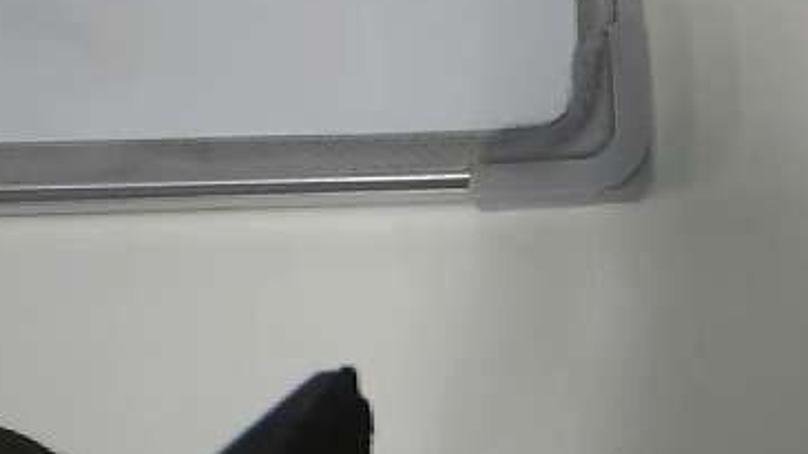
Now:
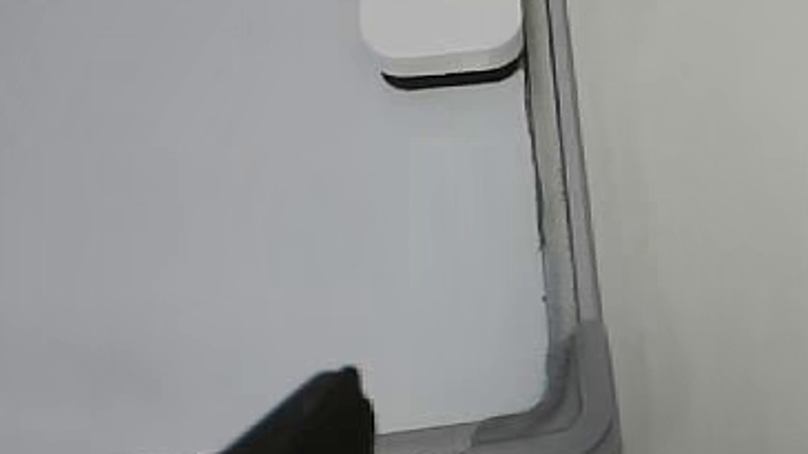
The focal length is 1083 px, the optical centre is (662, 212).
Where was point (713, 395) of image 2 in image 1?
[767, 117]
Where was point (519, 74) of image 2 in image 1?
out of view
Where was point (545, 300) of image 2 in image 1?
out of view
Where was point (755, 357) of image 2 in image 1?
out of view
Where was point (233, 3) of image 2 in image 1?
out of view
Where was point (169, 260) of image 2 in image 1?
out of view
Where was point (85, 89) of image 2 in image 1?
out of view
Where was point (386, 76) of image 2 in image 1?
out of view
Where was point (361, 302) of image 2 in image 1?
out of view
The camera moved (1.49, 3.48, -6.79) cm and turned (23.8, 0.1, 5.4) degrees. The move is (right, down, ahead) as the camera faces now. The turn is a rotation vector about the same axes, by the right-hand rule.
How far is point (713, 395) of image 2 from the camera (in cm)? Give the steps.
Same point in image 1: (767, 117)
Lens distortion: small
Corrected for the turn = (767, 117) rotated by (-23.8, -0.1, -5.4) degrees = (783, 569)
Parallax in y = 569 - 395 = 174 px
Pixels from centre = 569 - 212 = 357 px
Depth = (focal length × move down - pixels from centre × move ahead) / parallax = (1083 × 3.48 - 357 × (-6.79)) / 174 = (3768.84 - (-2424.03)) / 174 = 6192.87 / 174 = 35.6 cm
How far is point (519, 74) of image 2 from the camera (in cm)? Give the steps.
Same point in image 1: out of view, so can't triangulate
Depth by eye ≈ 42.8 cm
